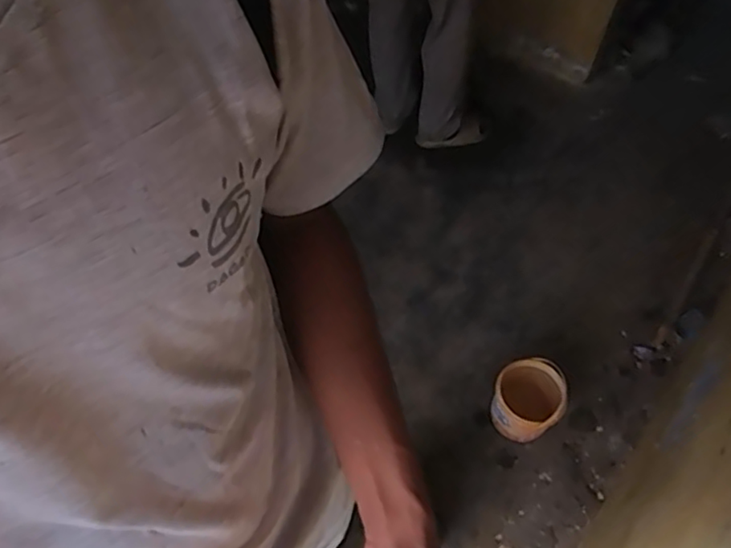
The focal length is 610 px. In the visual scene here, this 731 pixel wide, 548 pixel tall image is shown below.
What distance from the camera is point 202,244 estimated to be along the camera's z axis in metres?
0.26

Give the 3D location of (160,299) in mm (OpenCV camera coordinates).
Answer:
(-89, 11, 264)

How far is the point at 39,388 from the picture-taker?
251 mm

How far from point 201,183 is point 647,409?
1497mm

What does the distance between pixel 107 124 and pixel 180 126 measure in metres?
0.03

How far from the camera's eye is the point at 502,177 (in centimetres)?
188.5

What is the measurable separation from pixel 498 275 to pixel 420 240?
0.804 feet

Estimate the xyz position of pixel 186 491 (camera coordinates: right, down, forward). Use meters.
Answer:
(-0.102, 0.124, 0.345)

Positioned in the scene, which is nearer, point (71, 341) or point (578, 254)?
point (71, 341)

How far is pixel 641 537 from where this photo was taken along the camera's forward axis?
3.212ft

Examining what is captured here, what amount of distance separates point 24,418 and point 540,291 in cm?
159.9

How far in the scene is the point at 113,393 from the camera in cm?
28.4

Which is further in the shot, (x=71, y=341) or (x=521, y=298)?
(x=521, y=298)

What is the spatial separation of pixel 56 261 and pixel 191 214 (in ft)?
0.18

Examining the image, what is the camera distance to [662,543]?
34.05 inches

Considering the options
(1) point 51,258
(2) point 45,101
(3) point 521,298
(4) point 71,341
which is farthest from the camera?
(3) point 521,298

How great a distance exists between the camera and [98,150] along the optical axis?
0.21m

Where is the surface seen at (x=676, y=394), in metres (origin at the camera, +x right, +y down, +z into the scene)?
(0.760, 0.295, 1.479)

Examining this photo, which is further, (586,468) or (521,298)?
(521,298)

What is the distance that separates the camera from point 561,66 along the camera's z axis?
6.499ft

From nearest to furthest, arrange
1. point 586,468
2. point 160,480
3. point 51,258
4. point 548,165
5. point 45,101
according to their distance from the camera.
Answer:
point 45,101, point 51,258, point 160,480, point 586,468, point 548,165

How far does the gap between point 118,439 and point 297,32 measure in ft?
0.72

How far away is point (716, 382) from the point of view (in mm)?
1088
